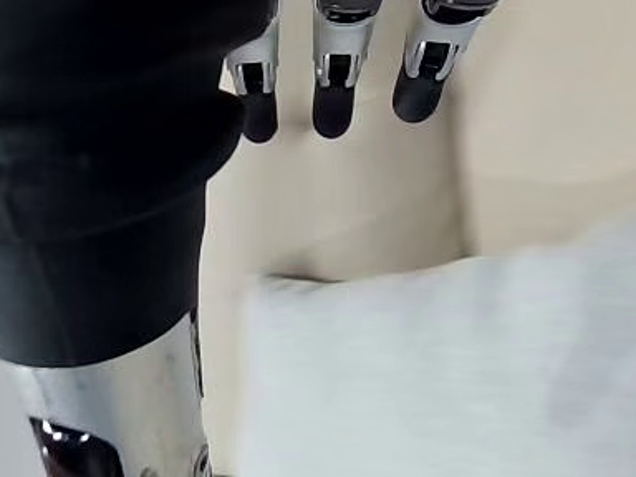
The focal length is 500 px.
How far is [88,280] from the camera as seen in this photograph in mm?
61

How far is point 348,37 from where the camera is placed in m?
0.165

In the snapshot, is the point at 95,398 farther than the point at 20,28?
Yes

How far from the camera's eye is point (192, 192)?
0.212ft

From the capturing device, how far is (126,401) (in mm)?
72

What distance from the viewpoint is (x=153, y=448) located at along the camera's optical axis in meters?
0.077

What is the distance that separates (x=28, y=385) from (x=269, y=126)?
149 mm

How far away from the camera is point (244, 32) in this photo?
0.203 ft

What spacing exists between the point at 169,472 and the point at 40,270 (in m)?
0.043

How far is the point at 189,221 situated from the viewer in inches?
2.67

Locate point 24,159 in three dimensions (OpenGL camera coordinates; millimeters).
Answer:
(-32, 9, -51)

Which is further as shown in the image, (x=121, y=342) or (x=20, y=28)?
(x=121, y=342)

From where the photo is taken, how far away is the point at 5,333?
0.063m

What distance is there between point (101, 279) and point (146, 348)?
0.014 meters

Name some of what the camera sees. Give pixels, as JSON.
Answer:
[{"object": "grey cushion", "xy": [534, 428]}]

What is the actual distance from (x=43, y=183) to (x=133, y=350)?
0.028 metres

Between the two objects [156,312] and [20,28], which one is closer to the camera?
[20,28]

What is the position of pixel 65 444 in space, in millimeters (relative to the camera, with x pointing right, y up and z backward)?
(-38, -31, -72)
